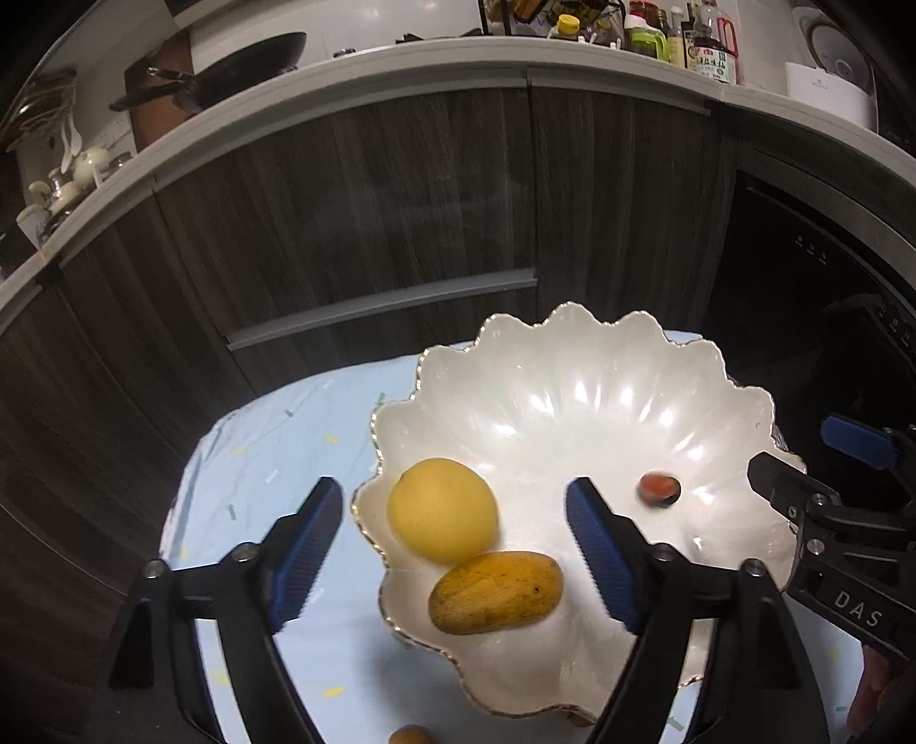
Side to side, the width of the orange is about 2.4 in.
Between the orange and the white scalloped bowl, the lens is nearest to the orange.
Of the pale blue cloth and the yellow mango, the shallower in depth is the yellow mango.
